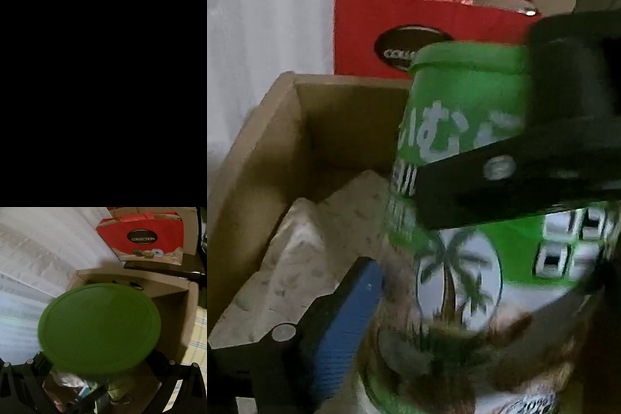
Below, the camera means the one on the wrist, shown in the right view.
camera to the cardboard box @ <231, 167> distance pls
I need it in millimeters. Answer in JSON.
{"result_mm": 177}

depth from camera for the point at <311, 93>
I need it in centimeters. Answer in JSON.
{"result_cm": 22.3}

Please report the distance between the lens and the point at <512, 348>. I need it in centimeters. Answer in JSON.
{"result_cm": 9.9}

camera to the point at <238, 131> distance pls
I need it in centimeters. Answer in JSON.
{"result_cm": 20.5}

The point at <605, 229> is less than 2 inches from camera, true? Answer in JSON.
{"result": false}

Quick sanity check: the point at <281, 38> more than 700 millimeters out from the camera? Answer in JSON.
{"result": false}

